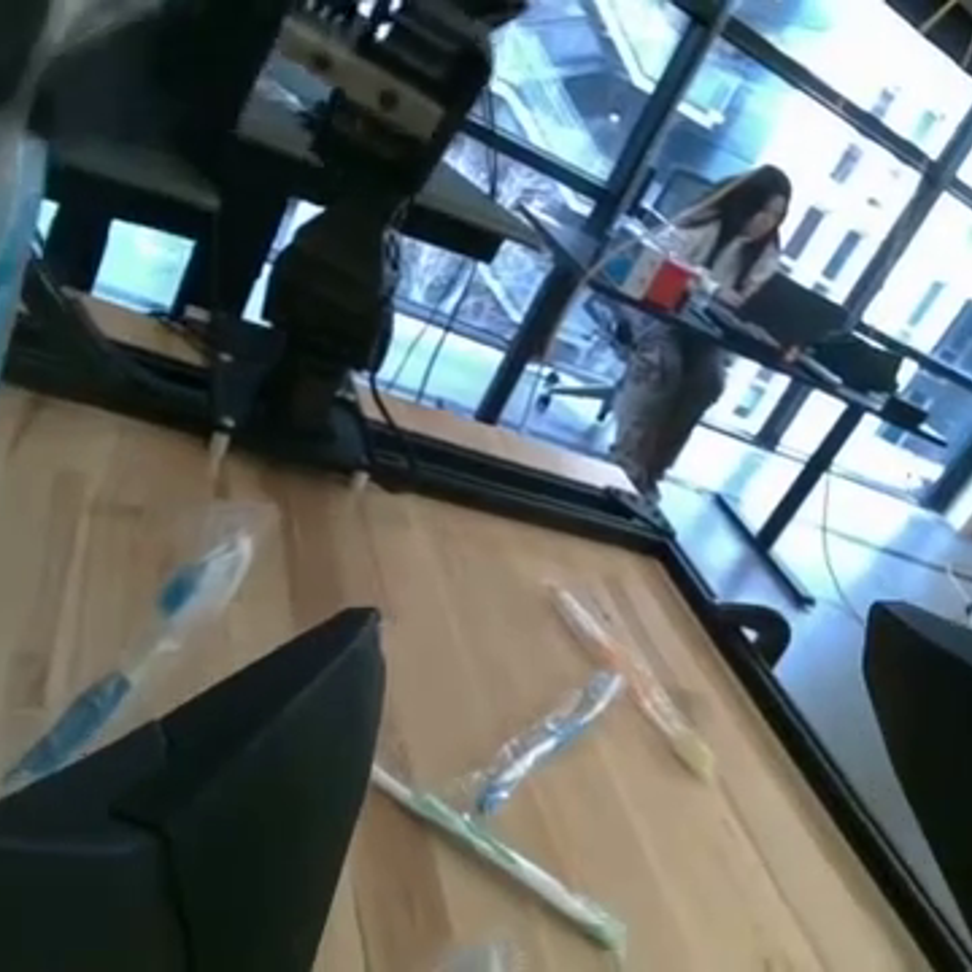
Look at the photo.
how much to nudge the hand left or right for the toothbrush @ (201, 589)
Options: 8.4 in right | 8.4 in left

8.4 in left

How far must you still advance to be level with the toothbrush @ (201, 589)?
Options: 6.4 in | 13.6 in

13.6 in

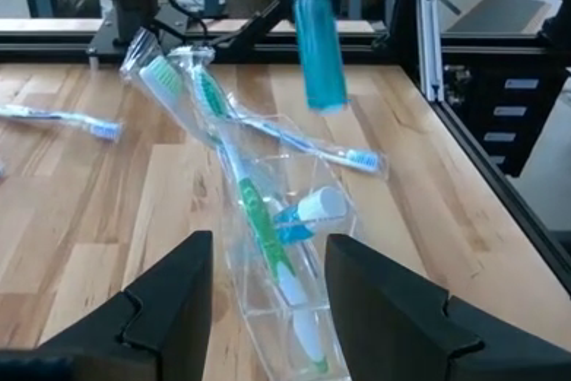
how much to nudge the hand left or right for the toothbrush @ (105, 130)
Options: 5.3 in right | 5.3 in left

5.3 in left

How far must you still advance to be level with the toothbrush @ (105, 130)?
Options: 14.6 in | 7.2 in | 1.7 in | 3.6 in

14.6 in

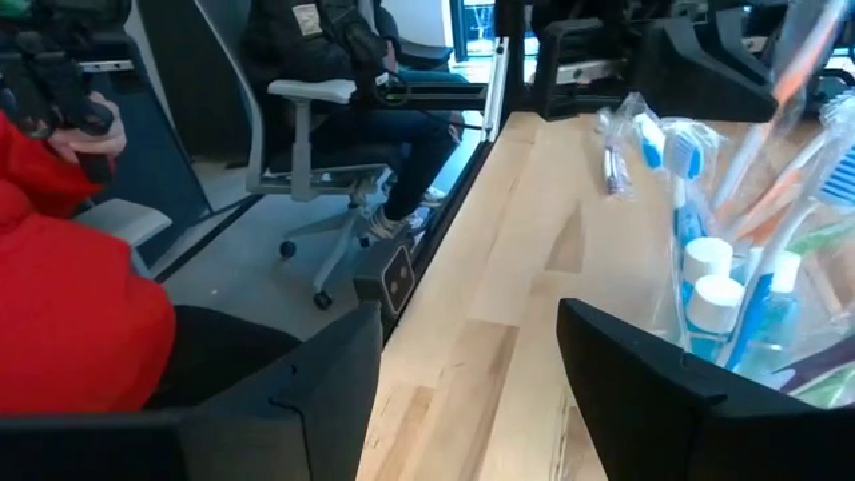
how much to nudge the hand left or right for the toothbrush @ (830, 187)
Options: 5.5 in right | 5.5 in left

5.5 in right

How far must you still advance to be level with the toothbrush @ (830, 187)?
Options: 1.5 in | 2.5 in | 0.9 in

2.5 in

